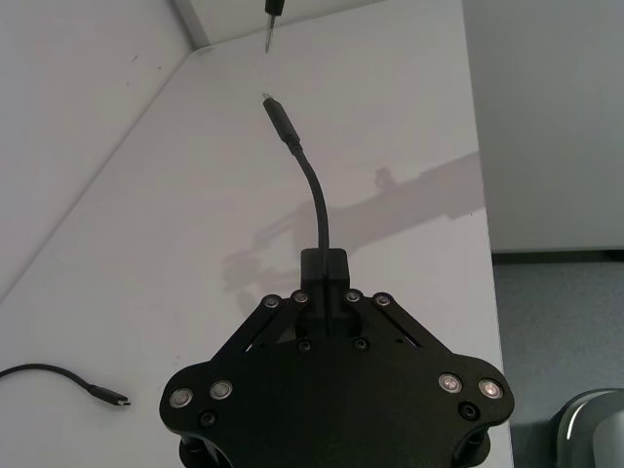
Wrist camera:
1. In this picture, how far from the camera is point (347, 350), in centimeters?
Point (347, 350) sits about 12.0 centimeters away.
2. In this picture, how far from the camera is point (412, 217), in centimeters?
Point (412, 217) sits about 34.7 centimeters away.
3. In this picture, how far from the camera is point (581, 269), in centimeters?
Point (581, 269) sits about 107.8 centimeters away.
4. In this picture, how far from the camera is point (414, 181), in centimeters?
Point (414, 181) sits about 37.6 centimeters away.
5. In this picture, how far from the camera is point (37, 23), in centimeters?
Point (37, 23) sits about 55.4 centimeters away.
